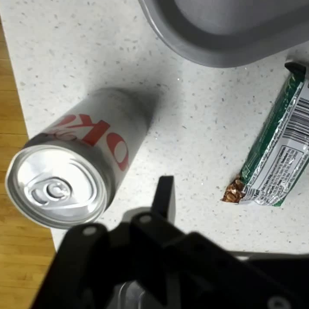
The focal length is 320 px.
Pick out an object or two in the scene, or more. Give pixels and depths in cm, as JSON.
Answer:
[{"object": "can", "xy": [83, 158], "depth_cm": 16.6}, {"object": "green bar", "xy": [288, 141], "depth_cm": 22.7}]

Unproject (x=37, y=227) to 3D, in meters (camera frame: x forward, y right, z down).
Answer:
(1.617, -0.550, 0.352)

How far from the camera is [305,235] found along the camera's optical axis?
0.29 meters

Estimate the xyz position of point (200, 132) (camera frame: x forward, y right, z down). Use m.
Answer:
(0.261, 0.038, -0.018)

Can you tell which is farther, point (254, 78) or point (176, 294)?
point (254, 78)

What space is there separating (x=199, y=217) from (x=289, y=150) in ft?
0.37

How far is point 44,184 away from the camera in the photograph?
178 mm

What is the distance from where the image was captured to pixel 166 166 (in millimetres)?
281

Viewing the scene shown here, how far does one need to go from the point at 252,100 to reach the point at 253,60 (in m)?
0.04

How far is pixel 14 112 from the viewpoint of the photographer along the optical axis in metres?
1.34

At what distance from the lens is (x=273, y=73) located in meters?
0.23

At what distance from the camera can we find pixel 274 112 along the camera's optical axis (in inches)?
8.86

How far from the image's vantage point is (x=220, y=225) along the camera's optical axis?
30.0cm

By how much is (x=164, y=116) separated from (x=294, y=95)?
0.10m

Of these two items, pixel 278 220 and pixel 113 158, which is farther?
pixel 278 220

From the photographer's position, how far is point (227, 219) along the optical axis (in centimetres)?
29.6

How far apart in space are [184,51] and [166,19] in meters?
0.02

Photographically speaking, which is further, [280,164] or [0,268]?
[0,268]
